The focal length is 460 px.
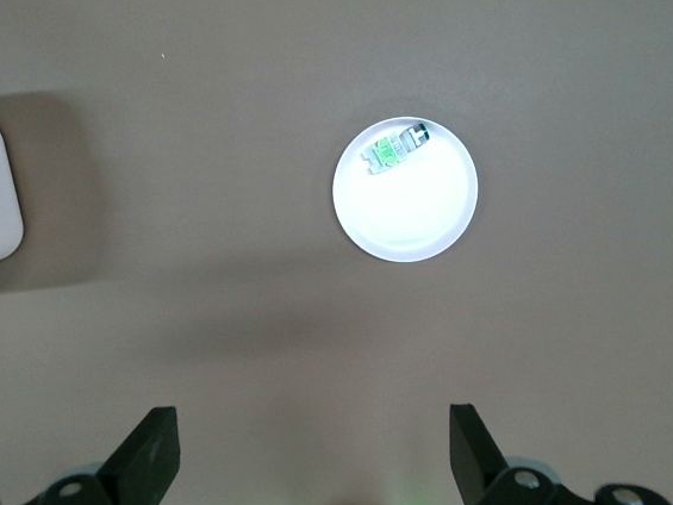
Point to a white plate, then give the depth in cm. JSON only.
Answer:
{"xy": [419, 214], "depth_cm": 60.3}

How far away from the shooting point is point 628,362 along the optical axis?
631 millimetres

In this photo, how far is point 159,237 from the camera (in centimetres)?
62.6

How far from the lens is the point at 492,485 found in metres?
0.11

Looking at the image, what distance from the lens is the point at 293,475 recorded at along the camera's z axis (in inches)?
26.81

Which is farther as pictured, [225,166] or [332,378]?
[332,378]

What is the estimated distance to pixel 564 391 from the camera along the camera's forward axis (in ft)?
2.11

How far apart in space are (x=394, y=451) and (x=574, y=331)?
30.5 centimetres

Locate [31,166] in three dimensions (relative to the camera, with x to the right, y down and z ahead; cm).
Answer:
(-40.8, -11.6, 61.6)

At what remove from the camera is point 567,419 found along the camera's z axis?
0.65 meters

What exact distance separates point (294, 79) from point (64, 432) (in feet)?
1.99

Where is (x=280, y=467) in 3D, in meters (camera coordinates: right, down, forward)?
(-0.082, 0.315, 0.679)

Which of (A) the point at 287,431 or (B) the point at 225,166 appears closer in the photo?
(B) the point at 225,166

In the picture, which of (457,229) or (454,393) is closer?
(457,229)

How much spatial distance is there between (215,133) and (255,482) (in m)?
0.50

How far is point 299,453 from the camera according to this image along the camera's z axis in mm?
674

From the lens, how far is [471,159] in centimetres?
57.6

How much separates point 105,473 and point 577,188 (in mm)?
621
